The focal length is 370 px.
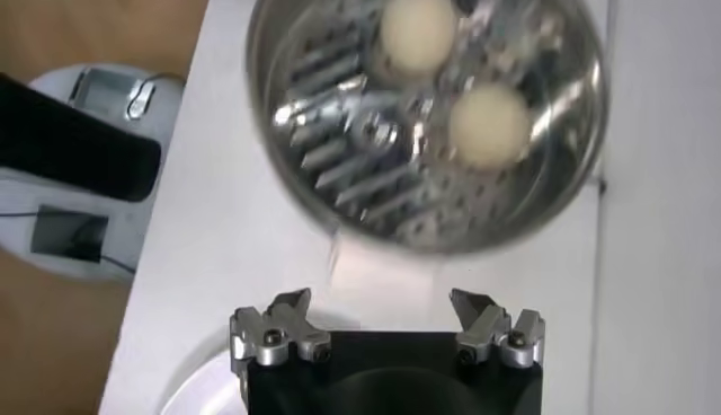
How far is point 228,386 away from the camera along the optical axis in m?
0.426

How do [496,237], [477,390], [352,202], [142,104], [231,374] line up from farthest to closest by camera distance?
[142,104] → [231,374] → [352,202] → [496,237] → [477,390]

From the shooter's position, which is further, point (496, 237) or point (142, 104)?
point (142, 104)

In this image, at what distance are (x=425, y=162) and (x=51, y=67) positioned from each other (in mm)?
1448

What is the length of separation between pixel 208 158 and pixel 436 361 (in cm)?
42.2

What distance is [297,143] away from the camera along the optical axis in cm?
34.6

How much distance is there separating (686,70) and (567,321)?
43.7 centimetres

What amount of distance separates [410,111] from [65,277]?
126.9 cm

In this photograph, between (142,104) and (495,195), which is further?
(142,104)

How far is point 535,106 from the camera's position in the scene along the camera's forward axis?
356 millimetres

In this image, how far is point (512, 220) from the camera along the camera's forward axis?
0.327 meters

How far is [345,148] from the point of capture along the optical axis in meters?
0.352

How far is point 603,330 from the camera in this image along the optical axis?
0.483 metres

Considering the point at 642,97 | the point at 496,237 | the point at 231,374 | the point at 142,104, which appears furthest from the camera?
the point at 142,104

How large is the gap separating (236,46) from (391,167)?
1.030 feet

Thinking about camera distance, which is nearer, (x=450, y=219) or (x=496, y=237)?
(x=496, y=237)

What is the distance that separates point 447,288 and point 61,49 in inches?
58.47

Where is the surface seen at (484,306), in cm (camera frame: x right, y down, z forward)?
(6.2, 5.0, 18.9)

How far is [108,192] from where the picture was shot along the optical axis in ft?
2.929

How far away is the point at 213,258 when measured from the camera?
1.504ft

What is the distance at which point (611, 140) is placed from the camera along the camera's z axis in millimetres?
529

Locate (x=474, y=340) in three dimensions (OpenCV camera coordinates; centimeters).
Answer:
(4.6, 5.4, 15.3)

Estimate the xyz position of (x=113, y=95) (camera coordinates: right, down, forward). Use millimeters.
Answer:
(-712, -321, 1034)
